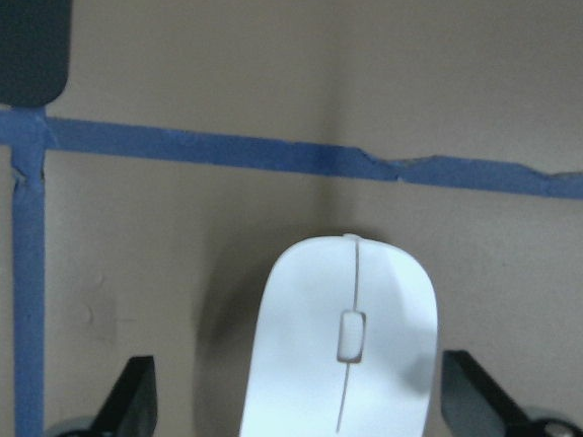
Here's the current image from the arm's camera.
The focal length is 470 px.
What left-right shift would put the TCP in line with the mouse at column 345, row 346 (cm)? Reply in plain English.
Should be 1.3cm to the right.
How much up or down, in end-effector terms, separates the jaws' aim from the mouse at column 345, row 346 (cm)? Reply in plain English.
Estimate: 1.6cm up.
